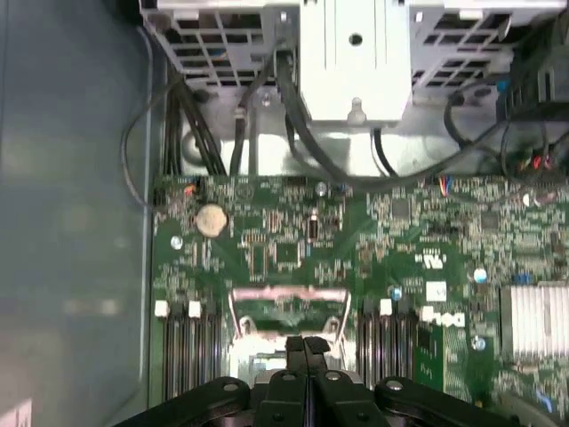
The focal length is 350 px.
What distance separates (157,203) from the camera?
22.6 cm

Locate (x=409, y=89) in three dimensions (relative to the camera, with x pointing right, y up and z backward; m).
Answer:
(0.055, 0.055, -0.152)

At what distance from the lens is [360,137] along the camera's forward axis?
247mm

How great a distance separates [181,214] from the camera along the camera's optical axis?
0.763ft

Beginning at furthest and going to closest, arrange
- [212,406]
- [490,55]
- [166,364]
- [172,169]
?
[172,169] → [166,364] → [490,55] → [212,406]

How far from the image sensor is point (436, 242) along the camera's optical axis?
22.8 cm

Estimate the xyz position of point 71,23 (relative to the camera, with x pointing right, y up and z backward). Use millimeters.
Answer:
(-90, 83, -148)

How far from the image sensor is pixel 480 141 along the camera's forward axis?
0.213 meters

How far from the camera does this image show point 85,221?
15.9 centimetres

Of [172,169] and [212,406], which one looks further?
[172,169]

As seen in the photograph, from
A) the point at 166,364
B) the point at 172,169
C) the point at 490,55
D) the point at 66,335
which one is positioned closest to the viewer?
the point at 66,335

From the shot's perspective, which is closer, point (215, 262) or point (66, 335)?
point (66, 335)

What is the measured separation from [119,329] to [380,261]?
0.161m

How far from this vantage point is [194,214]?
0.231 metres

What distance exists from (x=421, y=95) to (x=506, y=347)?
17.5cm

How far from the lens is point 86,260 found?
0.160 metres

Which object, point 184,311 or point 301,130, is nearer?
point 301,130

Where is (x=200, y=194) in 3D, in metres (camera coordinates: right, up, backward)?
(-0.054, 0.015, -0.232)

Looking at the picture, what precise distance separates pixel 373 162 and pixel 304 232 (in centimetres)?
7.1

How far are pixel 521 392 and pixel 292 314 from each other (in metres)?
0.153

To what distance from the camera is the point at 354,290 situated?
0.227 metres

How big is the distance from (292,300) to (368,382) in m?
0.069

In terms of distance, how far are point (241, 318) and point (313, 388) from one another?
115 millimetres
